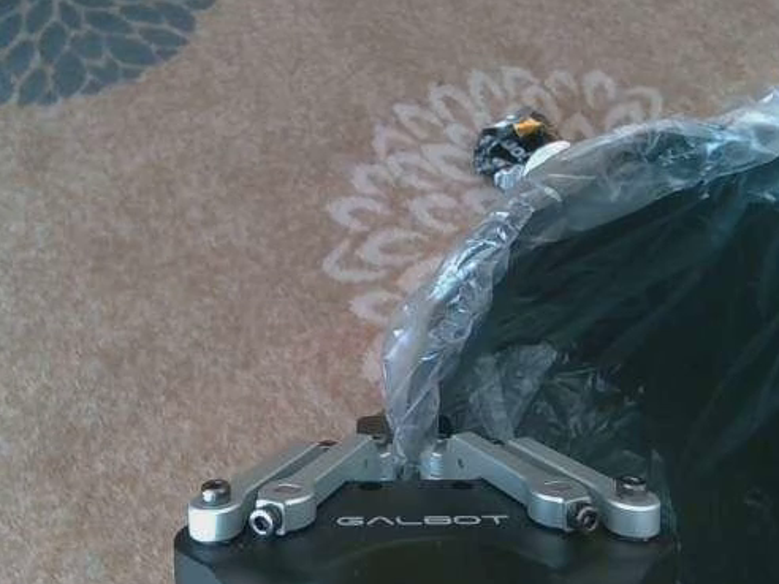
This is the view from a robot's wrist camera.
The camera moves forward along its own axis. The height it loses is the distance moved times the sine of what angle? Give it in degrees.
63°.
